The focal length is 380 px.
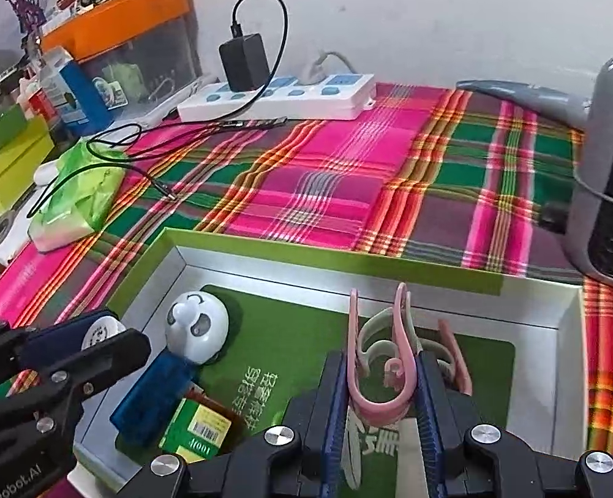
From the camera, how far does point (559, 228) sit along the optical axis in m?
0.201

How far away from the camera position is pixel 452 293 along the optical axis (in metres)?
0.168

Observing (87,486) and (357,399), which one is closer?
(357,399)

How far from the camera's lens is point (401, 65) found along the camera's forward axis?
0.508m

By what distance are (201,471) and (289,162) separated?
0.283 m

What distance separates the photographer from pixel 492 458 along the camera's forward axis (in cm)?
6.2

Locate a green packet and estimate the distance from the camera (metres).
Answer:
(196, 427), 0.136 metres

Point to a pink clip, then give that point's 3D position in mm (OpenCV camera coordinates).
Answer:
(379, 378), at (23, 41, 113)

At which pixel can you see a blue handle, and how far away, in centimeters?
[150, 396], 16.9 centimeters

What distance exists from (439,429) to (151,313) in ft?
0.661

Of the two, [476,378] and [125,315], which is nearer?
[476,378]

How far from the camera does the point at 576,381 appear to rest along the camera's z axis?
113mm

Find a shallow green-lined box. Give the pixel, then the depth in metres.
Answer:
[177,256], 0.246 metres

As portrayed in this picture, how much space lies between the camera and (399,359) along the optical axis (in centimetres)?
10.8

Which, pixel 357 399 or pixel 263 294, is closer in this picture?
pixel 357 399

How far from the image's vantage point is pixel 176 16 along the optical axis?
1.772 ft

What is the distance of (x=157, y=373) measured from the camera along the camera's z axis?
0.582ft

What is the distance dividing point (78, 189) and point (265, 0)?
1.395 ft

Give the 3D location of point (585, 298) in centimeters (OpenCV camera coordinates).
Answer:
(15.1, 2.6, 16.3)

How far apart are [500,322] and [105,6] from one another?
63.6cm

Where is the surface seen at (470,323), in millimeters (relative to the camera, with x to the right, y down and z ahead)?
(80, 37, 172)
